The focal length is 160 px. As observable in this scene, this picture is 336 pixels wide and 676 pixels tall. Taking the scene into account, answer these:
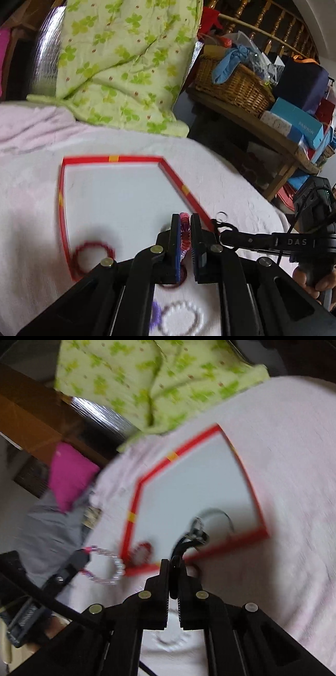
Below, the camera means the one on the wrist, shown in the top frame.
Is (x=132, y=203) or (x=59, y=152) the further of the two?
(x=59, y=152)

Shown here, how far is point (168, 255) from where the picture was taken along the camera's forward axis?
0.260 feet

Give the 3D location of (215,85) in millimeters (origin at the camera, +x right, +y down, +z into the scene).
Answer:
(227, -413, 687)

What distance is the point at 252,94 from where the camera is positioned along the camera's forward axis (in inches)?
25.90

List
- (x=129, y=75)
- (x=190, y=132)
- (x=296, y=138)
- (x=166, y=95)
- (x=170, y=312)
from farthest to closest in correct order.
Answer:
1. (x=190, y=132)
2. (x=166, y=95)
3. (x=129, y=75)
4. (x=296, y=138)
5. (x=170, y=312)

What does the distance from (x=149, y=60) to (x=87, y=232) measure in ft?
2.890

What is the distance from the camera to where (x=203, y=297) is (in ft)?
0.587

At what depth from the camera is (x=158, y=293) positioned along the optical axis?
17.3 cm

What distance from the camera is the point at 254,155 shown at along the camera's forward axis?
0.865 m

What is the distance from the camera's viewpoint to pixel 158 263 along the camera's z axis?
0.073 metres

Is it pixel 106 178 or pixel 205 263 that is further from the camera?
pixel 106 178

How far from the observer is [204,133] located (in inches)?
47.10

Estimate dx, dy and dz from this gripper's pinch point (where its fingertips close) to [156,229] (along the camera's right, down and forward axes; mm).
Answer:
(-34, 66, 141)

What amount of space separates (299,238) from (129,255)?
22.5 centimetres

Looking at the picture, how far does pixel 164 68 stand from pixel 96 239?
3.041ft

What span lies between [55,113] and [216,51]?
31.00 inches

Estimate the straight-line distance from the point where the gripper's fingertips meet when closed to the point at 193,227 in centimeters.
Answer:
2.3

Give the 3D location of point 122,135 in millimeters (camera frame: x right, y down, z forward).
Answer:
(-173, -123, 569)

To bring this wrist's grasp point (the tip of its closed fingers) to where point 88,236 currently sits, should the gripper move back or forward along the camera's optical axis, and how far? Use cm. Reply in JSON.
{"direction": "forward", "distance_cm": 8.2}

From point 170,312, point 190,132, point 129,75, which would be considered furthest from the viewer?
point 190,132

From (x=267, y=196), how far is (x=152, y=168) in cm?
59.9

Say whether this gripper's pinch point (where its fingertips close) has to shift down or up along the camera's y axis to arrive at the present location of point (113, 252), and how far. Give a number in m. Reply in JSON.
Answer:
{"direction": "down", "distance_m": 0.082}

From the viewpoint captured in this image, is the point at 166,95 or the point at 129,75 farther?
the point at 166,95

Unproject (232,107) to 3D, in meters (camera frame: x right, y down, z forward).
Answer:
(0.307, -0.300, 0.686)

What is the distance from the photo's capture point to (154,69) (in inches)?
31.40

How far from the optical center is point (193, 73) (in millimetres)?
918

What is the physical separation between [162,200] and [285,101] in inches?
31.69
